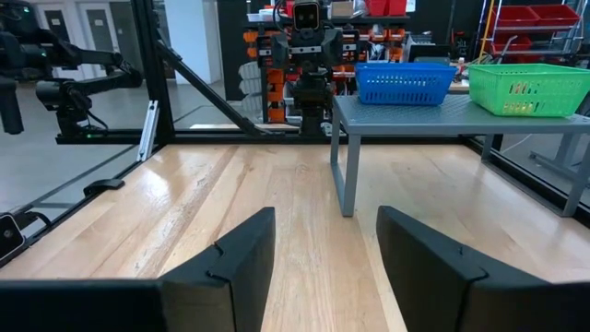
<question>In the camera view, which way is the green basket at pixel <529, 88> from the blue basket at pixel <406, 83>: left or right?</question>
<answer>Right</answer>
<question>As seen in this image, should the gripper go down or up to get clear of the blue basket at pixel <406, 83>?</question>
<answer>Down</answer>
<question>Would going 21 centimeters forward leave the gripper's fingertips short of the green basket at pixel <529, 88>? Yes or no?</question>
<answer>Yes</answer>
